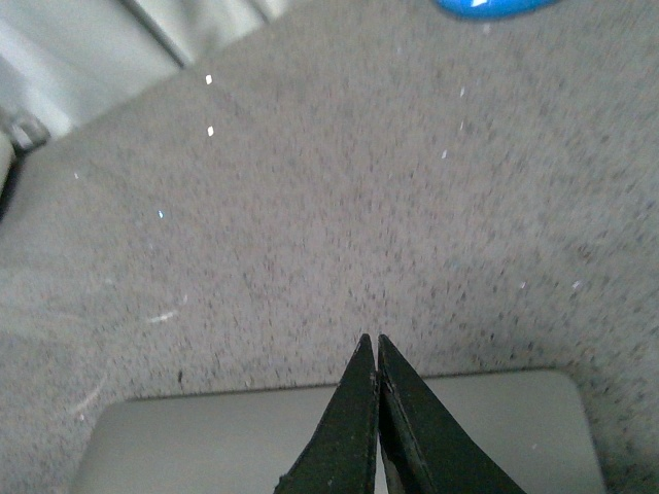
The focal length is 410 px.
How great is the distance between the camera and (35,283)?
432 millimetres

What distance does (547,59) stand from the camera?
0.238m

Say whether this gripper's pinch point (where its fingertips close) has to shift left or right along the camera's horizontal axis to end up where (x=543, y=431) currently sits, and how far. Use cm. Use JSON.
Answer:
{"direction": "right", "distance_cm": 7.8}

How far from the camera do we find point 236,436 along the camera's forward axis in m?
0.234

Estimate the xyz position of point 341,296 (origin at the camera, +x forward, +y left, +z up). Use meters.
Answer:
(0.243, -0.007, -0.027)

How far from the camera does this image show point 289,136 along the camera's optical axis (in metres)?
0.323

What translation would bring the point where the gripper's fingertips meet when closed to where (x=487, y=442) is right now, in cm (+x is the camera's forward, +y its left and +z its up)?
(7.2, -5.9, -5.8)

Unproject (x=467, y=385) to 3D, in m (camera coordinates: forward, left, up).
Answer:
(0.185, -0.062, -0.061)

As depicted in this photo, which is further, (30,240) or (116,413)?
(30,240)

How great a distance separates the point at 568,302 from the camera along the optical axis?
0.184 meters

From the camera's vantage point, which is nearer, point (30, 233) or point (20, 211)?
point (30, 233)

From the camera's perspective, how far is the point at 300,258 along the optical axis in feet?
0.885

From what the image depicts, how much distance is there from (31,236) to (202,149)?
10.60 inches

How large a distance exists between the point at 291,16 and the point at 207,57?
111 millimetres

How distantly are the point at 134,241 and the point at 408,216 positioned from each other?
26.1 cm

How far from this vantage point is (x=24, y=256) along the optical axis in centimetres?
46.9

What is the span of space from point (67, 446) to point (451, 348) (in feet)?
0.983

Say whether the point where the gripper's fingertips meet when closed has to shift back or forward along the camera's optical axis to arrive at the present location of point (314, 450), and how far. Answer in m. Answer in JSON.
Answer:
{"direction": "back", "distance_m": 0.037}

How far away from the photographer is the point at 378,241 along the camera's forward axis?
0.245 m

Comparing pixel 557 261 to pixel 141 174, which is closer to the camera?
pixel 557 261

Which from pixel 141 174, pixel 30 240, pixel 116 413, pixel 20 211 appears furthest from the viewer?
pixel 20 211

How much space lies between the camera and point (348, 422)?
0.226 ft

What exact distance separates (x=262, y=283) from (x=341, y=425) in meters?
0.215

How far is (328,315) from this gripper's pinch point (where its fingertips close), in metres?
0.143

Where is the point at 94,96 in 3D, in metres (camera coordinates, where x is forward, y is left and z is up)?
(0.486, 0.283, 0.187)

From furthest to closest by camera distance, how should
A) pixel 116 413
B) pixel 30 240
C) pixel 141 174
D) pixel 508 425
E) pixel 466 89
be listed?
1. pixel 30 240
2. pixel 141 174
3. pixel 116 413
4. pixel 466 89
5. pixel 508 425

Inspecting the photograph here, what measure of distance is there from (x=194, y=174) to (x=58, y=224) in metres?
0.211
